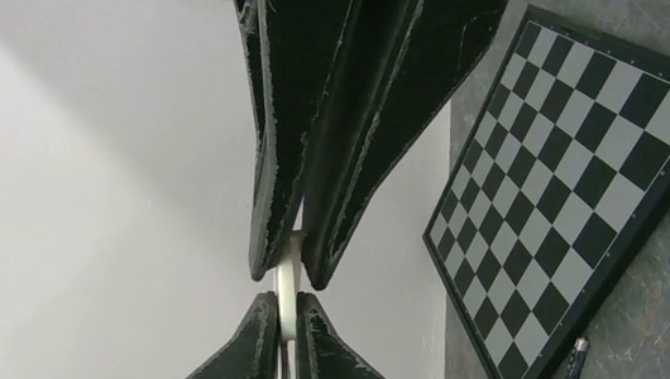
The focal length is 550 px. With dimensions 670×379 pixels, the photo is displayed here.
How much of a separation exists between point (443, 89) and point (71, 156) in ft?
2.043

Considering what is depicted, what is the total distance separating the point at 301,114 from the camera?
4.71 inches

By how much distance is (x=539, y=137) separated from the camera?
0.558 metres

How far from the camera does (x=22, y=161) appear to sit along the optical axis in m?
0.626

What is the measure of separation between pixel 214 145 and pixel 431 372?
1.322 ft

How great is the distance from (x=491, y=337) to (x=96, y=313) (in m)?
0.432

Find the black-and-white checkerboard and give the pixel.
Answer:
(573, 171)

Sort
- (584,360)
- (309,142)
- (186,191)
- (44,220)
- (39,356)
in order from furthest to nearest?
1. (186,191)
2. (44,220)
3. (39,356)
4. (584,360)
5. (309,142)

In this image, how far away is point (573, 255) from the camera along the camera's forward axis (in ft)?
1.526

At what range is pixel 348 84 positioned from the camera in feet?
0.436

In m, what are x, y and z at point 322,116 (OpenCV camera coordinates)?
(-0.003, -0.016, 0.122)

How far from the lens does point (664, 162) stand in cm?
40.3

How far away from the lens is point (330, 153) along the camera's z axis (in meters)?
0.133

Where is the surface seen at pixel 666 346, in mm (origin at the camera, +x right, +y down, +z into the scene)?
(228, 109, 383)

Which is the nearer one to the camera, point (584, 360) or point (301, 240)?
point (301, 240)

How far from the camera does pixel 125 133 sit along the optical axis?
0.679 m

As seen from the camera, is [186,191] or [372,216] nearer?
[186,191]

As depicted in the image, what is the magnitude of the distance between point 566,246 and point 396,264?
291mm
